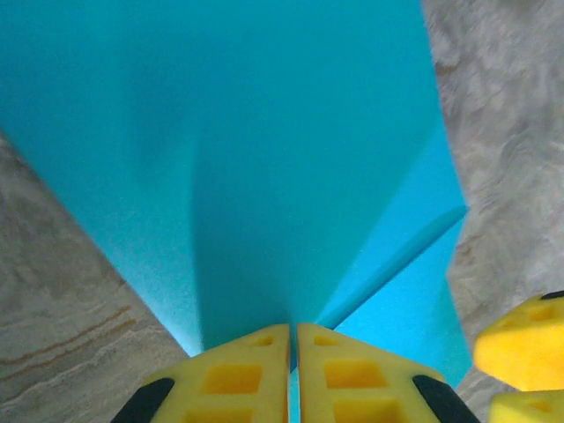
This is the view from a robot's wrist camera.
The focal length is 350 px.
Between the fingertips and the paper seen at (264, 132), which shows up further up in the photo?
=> the paper seen at (264, 132)
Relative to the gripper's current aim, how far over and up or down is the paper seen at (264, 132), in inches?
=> 0.3 left, 2.1 up
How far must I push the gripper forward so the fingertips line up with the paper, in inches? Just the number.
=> 0.5
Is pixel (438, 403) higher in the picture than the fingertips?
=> no
